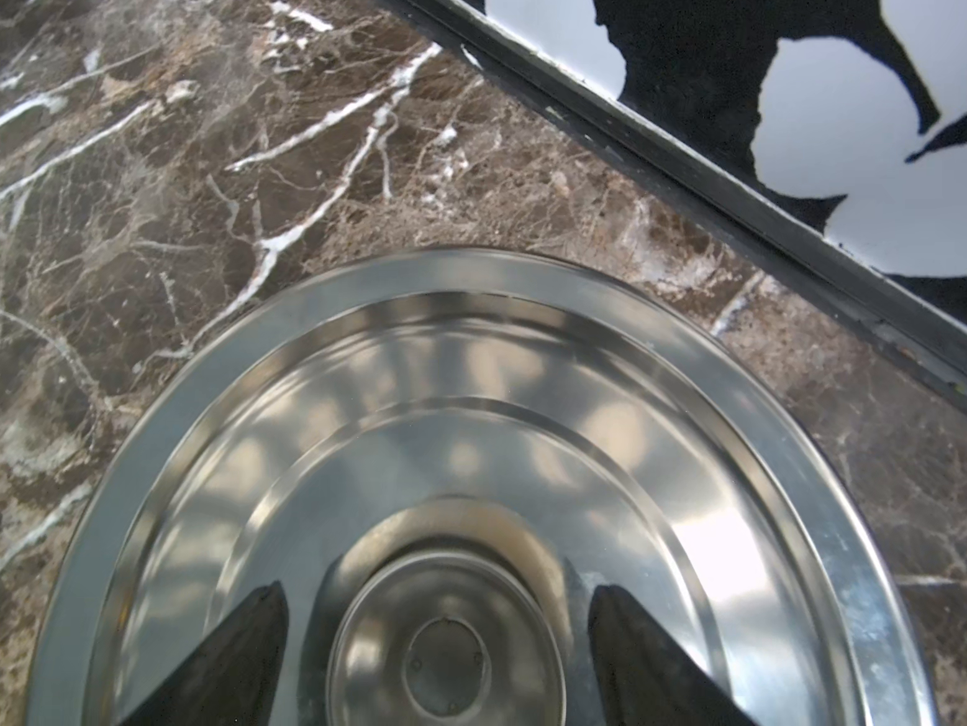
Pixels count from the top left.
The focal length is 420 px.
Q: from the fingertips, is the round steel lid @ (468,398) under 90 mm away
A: Yep
